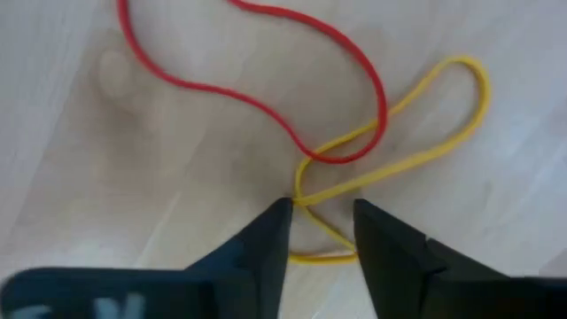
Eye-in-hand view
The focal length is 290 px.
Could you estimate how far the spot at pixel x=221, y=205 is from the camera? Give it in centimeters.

Somewhere near 9.4 centimeters.

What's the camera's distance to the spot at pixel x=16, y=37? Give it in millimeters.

78 millimeters, roughly.

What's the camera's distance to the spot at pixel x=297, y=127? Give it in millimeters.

Estimated at 84 millimeters.

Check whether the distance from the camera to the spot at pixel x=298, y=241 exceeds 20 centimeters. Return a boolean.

False

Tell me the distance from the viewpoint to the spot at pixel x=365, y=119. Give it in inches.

Its depth is about 3.3 inches.

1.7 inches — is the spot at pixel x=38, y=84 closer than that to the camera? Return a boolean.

False

